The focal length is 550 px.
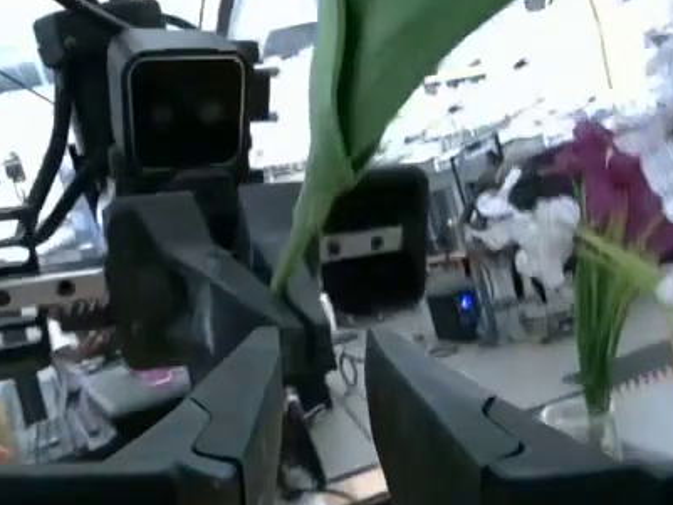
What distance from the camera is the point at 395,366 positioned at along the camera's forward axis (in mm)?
87

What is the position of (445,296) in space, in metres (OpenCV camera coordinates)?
(0.918, 0.378, 4.814)

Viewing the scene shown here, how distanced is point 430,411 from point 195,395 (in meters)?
0.032

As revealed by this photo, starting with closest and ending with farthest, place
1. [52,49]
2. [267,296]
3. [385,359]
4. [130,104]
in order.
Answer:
[385,359] → [267,296] → [130,104] → [52,49]

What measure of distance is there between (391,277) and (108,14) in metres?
0.175

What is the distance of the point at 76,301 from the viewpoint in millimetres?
180

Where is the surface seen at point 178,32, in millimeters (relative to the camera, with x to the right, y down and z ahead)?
(-63, -87, 210)

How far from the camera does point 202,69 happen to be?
0.200 meters

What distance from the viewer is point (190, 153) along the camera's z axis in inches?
8.39

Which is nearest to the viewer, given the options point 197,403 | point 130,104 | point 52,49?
point 197,403

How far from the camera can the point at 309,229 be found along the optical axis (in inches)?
4.83

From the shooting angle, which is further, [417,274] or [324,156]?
[417,274]

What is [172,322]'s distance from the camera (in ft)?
0.574

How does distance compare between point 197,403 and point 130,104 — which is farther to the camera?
point 130,104

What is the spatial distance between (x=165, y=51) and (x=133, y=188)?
0.181 feet

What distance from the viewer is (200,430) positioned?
0.063 meters

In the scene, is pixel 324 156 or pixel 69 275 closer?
pixel 324 156

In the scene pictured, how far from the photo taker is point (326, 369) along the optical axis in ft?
0.447

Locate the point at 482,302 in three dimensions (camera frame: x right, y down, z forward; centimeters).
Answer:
(118.8, 42.0, 466.3)

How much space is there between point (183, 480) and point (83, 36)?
0.254 metres

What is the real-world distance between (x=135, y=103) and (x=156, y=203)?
0.155 feet

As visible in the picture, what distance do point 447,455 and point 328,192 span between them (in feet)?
0.190

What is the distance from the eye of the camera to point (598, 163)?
0.355 meters
